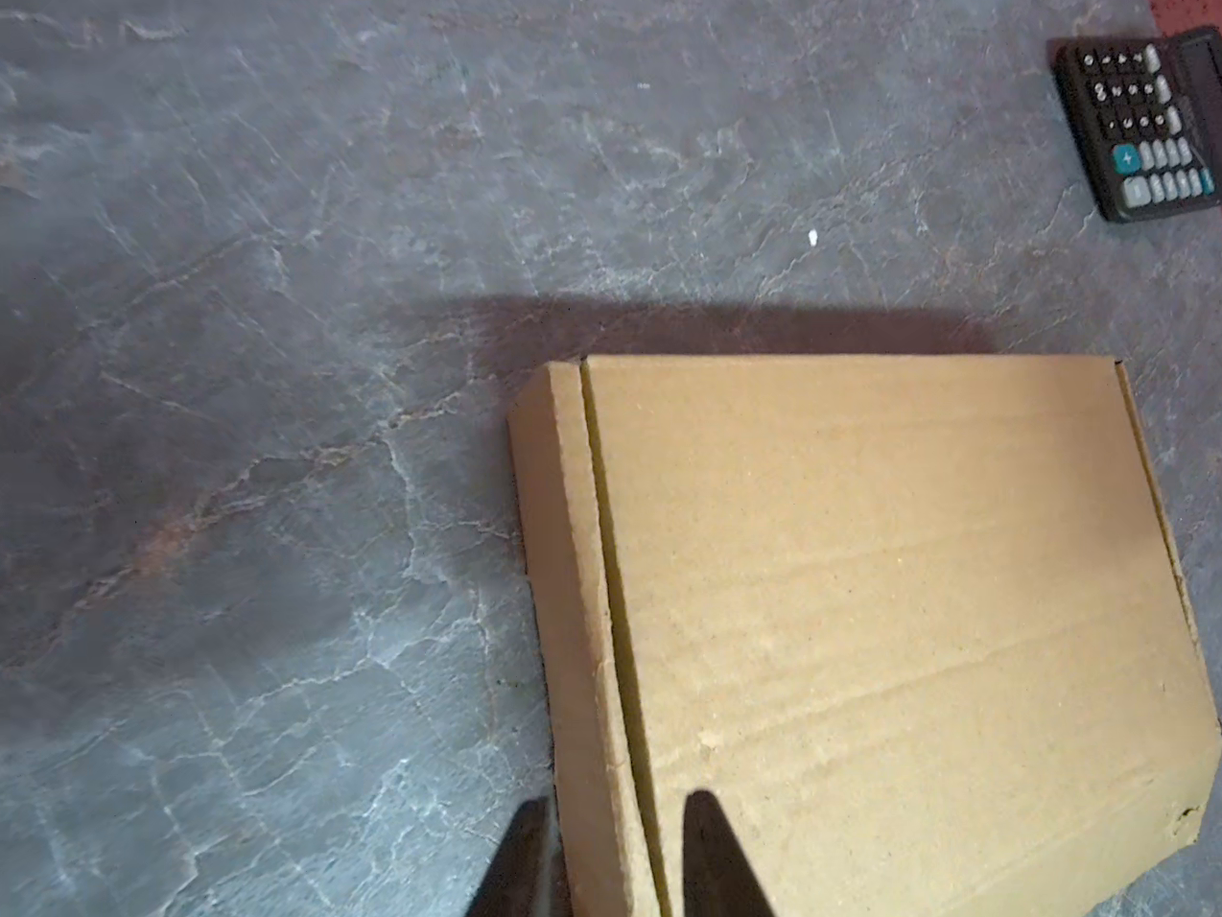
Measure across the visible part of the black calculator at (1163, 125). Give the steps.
True size ≈ 11.8 cm
Opposite edges: (1140, 39), (1186, 211)
Size in pixels = √((1186 − 1140)² + (211 − 39)²) = 178 px
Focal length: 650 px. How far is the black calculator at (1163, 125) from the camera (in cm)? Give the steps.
Distance = focal length × true size ÷ size in pixels = 650 × 11.8 ÷ 178 = 43.1 cm
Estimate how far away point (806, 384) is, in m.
0.209
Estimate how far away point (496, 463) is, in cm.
21.4
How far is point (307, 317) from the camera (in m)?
0.196
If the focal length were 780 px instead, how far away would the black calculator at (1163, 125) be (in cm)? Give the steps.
Distance = focal length × true size ÷ size in pixels = 780 × 11.8 ÷ 178 = 51.7 cm
